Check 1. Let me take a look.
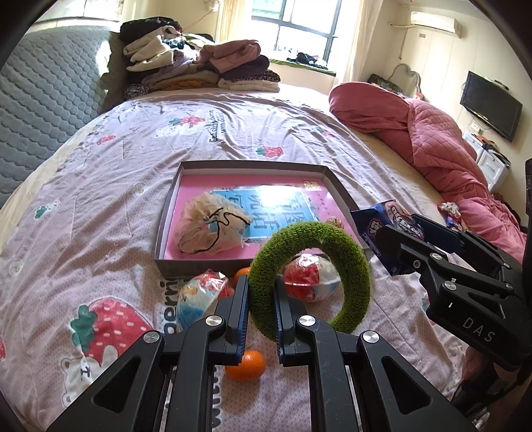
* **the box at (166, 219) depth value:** 0.268 m
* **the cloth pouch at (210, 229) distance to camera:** 0.244 m
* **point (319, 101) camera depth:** 1.023 m
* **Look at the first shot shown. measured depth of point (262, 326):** 0.105 m
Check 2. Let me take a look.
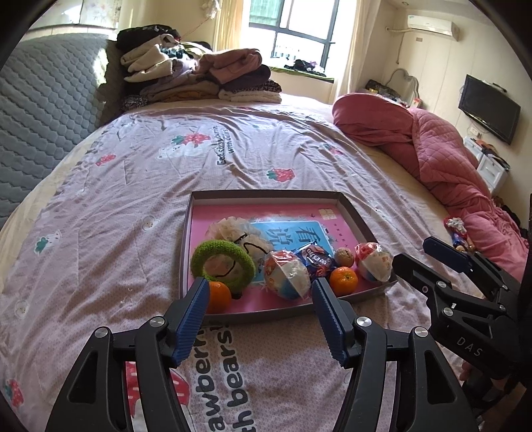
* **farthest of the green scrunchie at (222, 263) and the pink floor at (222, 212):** the pink floor
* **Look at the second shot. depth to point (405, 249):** 0.335 m
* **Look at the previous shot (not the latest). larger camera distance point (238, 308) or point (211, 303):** point (211, 303)
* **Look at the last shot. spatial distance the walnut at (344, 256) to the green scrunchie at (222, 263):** 0.173 m
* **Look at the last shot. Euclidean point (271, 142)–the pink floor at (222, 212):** 0.348 m
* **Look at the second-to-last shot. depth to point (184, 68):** 0.891 m
